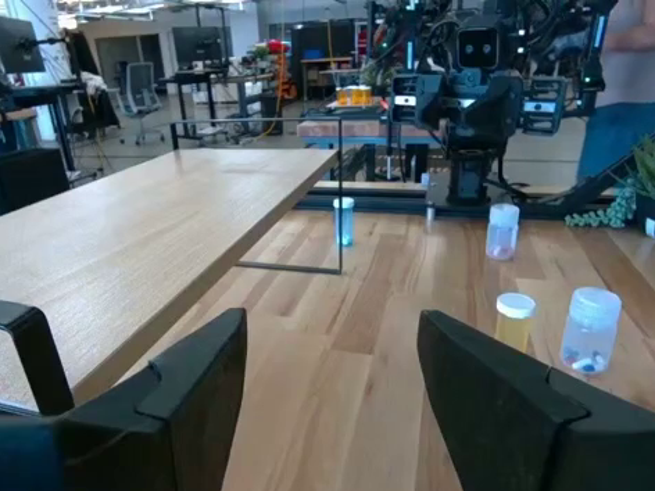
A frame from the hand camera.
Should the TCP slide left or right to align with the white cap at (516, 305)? right
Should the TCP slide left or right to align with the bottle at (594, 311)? right
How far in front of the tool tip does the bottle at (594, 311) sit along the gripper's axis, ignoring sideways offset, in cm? 20.1 centimetres
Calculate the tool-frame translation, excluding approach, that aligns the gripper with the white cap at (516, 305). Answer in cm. 15.2 centimetres right, 9.7 centimetres down
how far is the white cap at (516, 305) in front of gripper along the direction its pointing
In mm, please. 207 millimetres
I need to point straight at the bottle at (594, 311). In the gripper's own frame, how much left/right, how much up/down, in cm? 20.8 centimetres right, 9.8 centimetres down
